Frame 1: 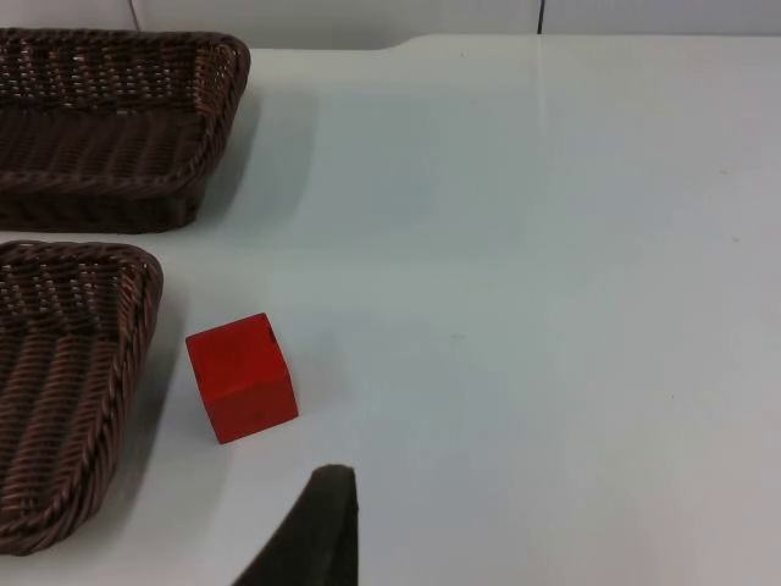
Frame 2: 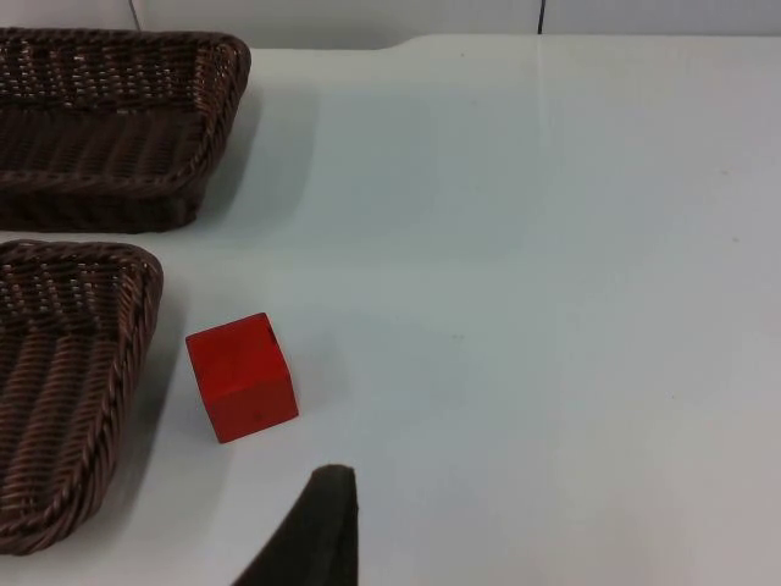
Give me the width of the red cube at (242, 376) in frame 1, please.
4.8 cm
